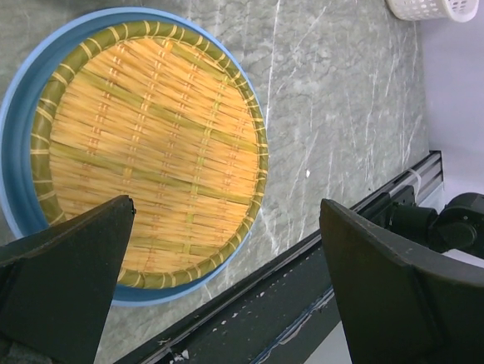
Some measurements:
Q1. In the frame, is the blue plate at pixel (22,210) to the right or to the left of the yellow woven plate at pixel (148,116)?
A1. Left

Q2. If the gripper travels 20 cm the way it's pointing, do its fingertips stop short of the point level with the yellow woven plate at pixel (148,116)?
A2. No

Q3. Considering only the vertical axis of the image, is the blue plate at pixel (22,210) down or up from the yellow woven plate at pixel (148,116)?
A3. Down

